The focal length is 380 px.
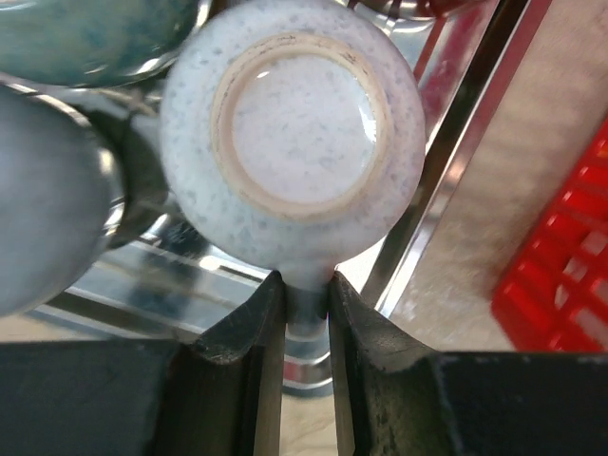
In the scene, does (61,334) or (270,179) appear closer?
(270,179)

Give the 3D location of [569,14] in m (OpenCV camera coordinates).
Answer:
(0.131, -0.111, 0.187)

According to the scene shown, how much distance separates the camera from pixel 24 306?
0.142 m

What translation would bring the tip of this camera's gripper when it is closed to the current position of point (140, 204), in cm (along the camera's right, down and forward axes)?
(-9.3, -3.4, 5.7)

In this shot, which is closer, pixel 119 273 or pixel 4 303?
pixel 4 303

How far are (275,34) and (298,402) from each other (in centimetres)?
22.5

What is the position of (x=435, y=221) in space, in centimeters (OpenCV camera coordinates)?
(7.1, -0.7, 21.4)

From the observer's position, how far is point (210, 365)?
0.136ft

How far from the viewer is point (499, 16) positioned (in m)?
0.183

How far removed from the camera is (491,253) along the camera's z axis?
22.6 centimetres

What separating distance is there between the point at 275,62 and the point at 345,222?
0.051 metres

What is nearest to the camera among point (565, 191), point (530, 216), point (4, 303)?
point (4, 303)

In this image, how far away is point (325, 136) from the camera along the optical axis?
0.351 ft

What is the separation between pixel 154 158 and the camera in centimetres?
19.9

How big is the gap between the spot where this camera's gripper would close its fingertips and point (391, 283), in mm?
90

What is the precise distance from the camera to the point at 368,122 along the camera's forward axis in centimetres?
10.7

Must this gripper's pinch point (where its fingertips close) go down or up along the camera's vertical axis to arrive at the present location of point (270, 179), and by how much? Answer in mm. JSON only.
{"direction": "up", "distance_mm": 34}

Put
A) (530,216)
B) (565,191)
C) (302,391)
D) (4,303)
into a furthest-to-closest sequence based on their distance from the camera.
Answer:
(302,391), (530,216), (565,191), (4,303)

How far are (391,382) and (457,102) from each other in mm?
190

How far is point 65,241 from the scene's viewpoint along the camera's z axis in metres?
0.138

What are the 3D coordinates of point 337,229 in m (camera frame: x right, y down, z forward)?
(0.008, -0.001, 0.120)

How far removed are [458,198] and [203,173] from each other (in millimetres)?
155

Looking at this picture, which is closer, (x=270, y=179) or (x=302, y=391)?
(x=270, y=179)

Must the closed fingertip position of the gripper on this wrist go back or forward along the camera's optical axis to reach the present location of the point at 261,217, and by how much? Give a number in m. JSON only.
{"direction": "back", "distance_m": 0.036}

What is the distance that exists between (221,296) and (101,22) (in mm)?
153

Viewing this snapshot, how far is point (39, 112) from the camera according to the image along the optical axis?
0.136m

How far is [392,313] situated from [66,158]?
0.621 feet
